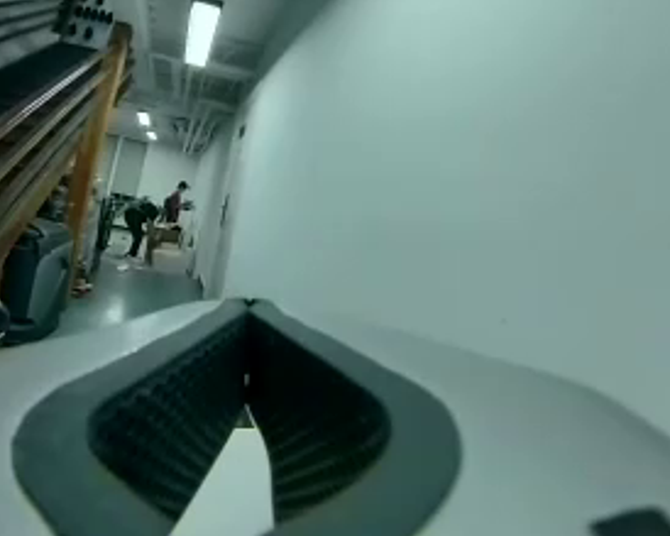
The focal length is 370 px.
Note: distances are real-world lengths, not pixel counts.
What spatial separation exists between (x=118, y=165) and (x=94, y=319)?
1.978 meters

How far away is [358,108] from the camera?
1.159 m

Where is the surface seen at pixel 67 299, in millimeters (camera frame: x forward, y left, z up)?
(2255, 1814, -352)

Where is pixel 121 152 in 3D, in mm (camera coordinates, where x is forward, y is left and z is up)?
(3512, 2367, 1154)

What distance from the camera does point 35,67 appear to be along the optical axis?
2563 mm

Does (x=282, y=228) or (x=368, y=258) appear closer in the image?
(x=368, y=258)

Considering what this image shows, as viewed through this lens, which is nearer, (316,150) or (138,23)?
(316,150)

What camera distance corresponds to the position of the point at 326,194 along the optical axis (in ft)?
4.431

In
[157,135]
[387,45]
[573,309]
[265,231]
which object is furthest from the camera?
[157,135]

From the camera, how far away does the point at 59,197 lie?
7.379ft

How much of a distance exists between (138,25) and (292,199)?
6.673 ft

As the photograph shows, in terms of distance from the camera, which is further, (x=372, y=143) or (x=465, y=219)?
(x=372, y=143)

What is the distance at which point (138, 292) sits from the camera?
3.229m

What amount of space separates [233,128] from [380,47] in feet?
9.250

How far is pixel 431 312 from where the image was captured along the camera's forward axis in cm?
80.8

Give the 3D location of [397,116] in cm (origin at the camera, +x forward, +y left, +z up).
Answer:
(95.2, -18.2, 39.5)

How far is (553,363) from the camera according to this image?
549mm

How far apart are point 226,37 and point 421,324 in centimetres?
290.8

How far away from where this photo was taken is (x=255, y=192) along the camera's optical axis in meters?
2.394

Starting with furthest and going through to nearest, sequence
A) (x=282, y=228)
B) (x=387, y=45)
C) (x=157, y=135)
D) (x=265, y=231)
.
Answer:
(x=157, y=135)
(x=265, y=231)
(x=282, y=228)
(x=387, y=45)

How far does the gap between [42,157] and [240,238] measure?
1.448 m

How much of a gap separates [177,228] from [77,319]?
70.58 inches

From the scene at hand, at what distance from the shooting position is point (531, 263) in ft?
1.945
